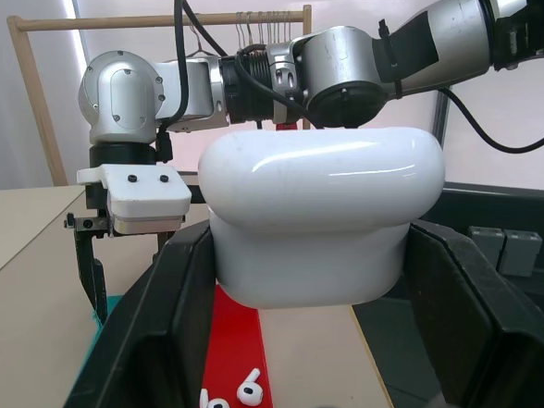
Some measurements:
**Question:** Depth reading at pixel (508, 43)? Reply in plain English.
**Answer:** Approximately 0.267 m.

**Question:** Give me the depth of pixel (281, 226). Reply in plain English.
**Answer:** The depth is 0.078 m.

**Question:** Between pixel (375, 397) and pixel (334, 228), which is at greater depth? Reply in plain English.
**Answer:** That's pixel (375, 397).

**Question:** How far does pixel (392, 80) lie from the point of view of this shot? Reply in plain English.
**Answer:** Approximately 0.303 m.

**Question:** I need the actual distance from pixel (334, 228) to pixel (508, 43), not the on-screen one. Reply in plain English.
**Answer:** Best guess: 0.276 m.

